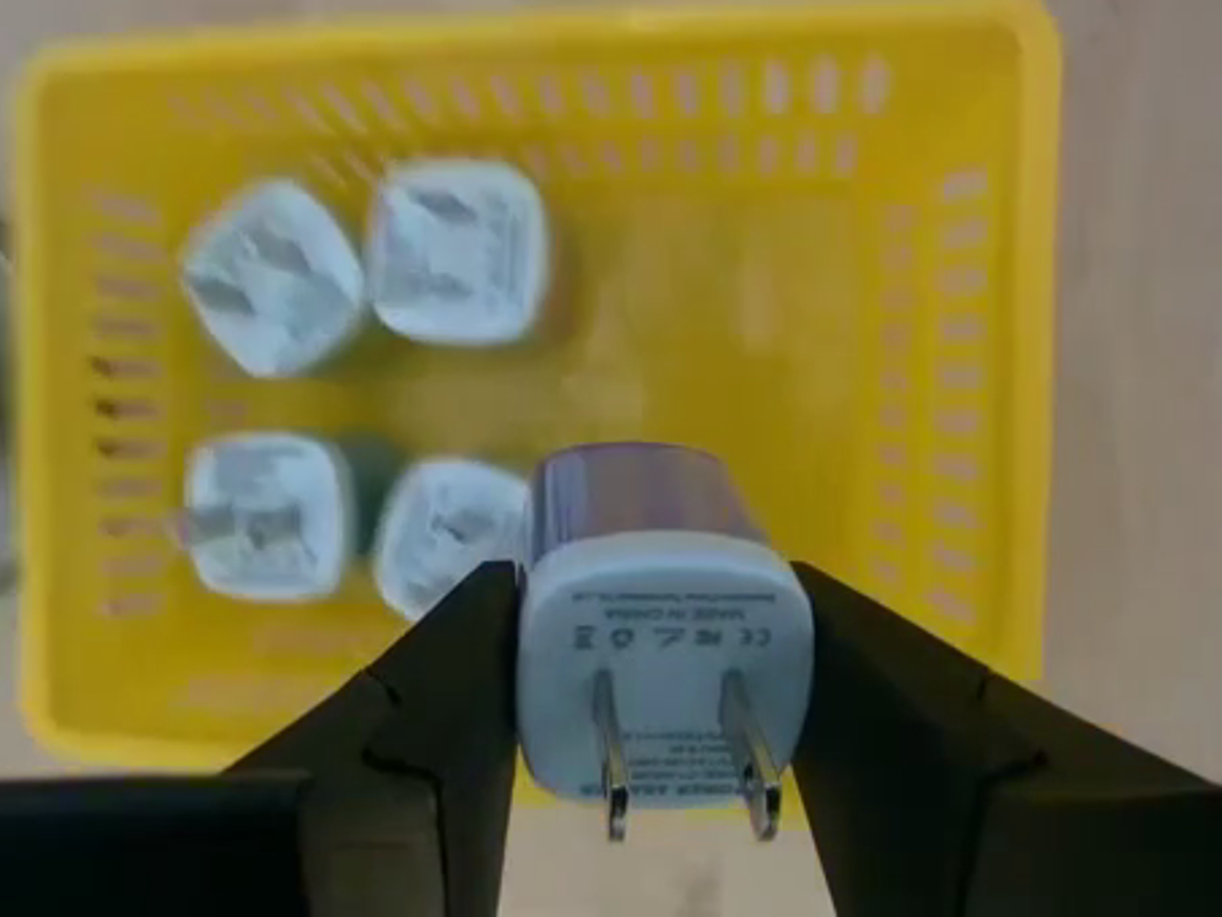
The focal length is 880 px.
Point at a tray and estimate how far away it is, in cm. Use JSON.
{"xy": [961, 351], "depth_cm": 12.5}
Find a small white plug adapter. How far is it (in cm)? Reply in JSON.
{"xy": [656, 670], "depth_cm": 8.6}
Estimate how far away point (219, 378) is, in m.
0.169
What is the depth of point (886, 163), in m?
0.146
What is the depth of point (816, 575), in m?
0.101
